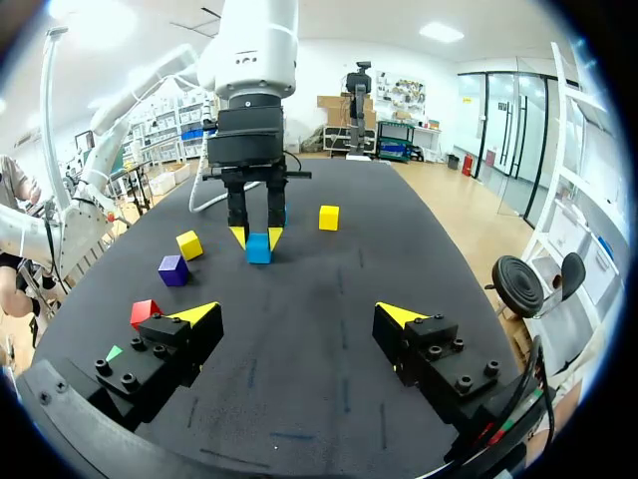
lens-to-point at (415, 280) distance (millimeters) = 244
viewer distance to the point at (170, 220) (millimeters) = 389
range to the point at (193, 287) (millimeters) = 239
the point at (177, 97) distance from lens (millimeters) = 3426
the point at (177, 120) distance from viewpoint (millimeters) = 3718
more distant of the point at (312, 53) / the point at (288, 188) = point at (312, 53)
